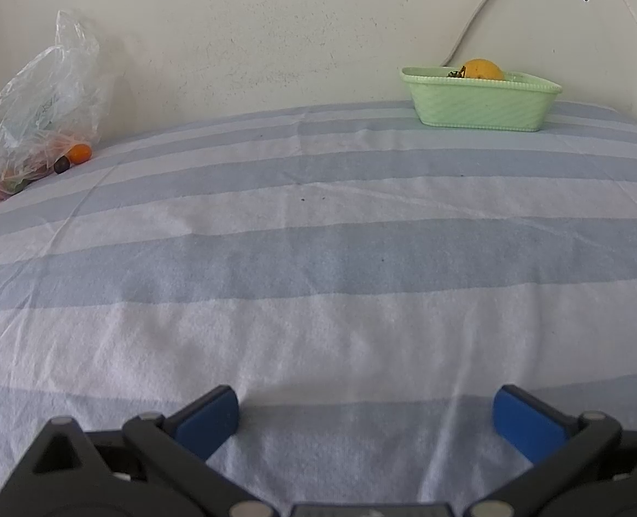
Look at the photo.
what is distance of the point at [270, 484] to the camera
12.6 centimetres

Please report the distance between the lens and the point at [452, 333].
16.8 centimetres

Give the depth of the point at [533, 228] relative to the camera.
22.4 centimetres

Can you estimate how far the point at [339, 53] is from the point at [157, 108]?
28.1 centimetres

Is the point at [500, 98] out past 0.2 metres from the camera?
Yes

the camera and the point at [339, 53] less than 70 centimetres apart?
Yes

